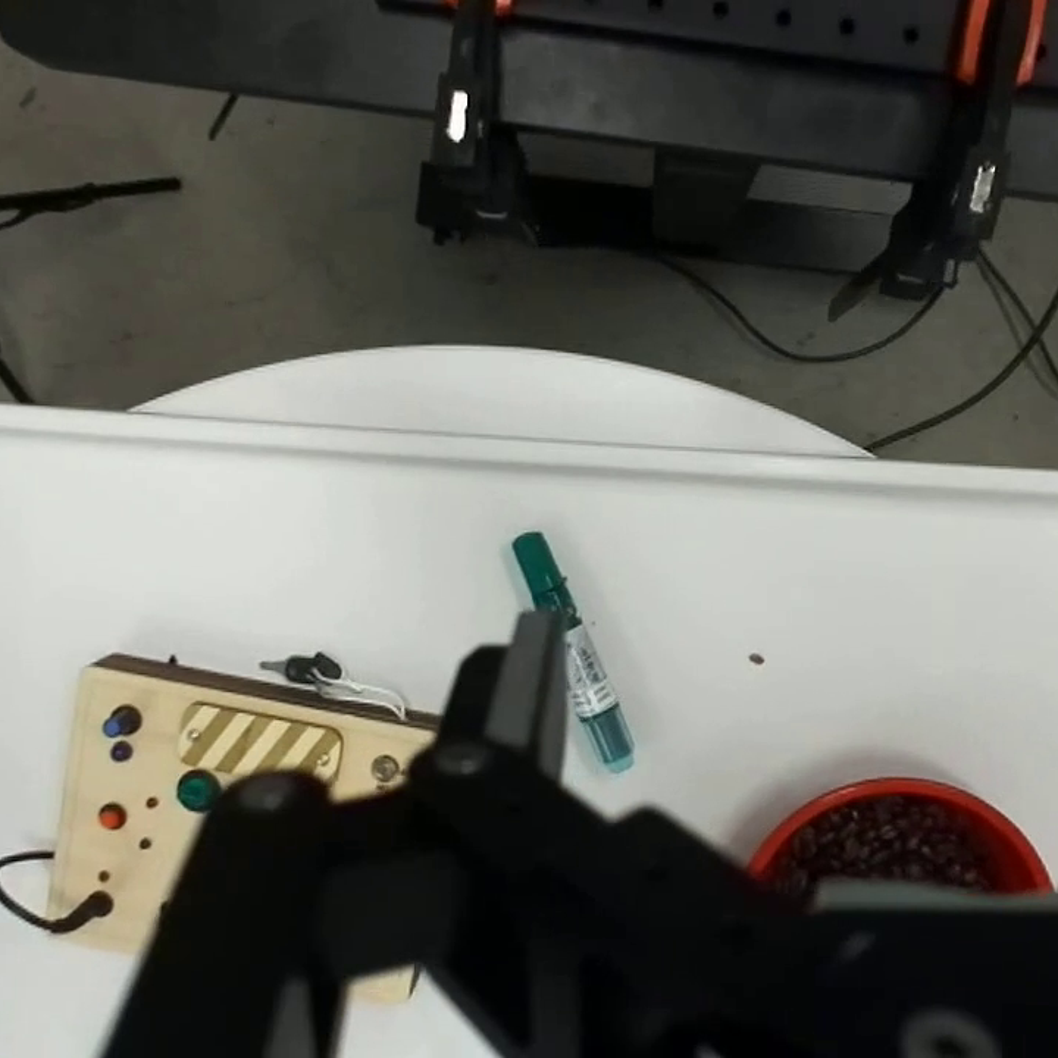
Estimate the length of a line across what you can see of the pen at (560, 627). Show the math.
Actual size ≈ 13.7 cm
Opposite edges: (519, 537), (625, 770)
Size in pixels = √((625 - 519)² + (770 - 537)²) = 256 px
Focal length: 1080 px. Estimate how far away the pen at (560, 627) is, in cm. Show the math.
Depth = focal length × actual size / size in pixels = 1080 × 13.7 / 256 = 57.8 cm
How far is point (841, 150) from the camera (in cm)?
45.6
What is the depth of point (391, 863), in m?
0.109
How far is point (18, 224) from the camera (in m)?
1.362
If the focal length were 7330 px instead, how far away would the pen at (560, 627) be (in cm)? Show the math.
Depth = focal length × actual size / size in pixels = 7330 × 13.7 / 256 = 392.3 cm
